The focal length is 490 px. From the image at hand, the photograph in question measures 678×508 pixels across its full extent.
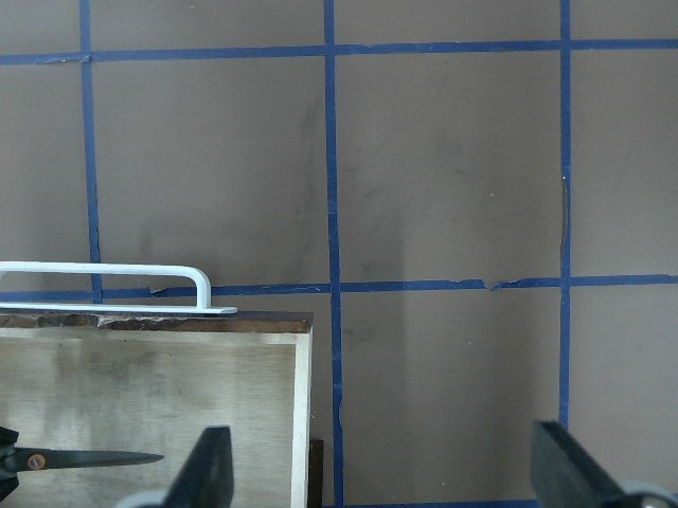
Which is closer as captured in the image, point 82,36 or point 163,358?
point 163,358

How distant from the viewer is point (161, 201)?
49.9 cm

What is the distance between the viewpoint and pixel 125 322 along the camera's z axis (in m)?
0.319

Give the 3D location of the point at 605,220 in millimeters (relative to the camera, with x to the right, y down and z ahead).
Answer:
(268, -31, 504)

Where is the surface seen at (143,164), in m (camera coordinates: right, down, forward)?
(-0.204, -0.088, 0.496)

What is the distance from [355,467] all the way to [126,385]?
25.9 cm

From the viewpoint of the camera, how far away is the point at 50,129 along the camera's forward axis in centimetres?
49.3

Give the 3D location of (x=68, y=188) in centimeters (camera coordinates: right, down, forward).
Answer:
(-28.2, -6.3, 49.7)

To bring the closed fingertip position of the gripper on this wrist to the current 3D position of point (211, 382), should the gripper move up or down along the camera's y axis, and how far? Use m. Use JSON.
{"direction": "down", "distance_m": 0.042}

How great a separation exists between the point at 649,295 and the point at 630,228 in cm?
7.4

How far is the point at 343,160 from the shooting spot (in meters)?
0.497

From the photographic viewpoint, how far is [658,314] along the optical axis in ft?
1.678

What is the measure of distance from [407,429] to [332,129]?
32.1 cm

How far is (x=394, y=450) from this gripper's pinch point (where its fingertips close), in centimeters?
39.0

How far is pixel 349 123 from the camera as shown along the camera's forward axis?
0.495 m

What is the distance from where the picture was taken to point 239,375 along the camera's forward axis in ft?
1.250

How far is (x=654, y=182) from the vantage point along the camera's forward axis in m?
0.502

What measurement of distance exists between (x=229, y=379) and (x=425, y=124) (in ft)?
1.009

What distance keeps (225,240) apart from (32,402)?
21.5 cm

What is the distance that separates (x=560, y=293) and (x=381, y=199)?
0.211m

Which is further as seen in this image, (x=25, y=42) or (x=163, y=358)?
(x=25, y=42)

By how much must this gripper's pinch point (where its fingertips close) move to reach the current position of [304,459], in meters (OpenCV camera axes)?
(-0.041, 0.097, 0.208)

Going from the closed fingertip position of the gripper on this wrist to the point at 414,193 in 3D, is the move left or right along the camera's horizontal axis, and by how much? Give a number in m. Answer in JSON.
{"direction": "right", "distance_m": 0.060}

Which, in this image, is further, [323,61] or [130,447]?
[323,61]

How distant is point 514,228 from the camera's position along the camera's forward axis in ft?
1.652
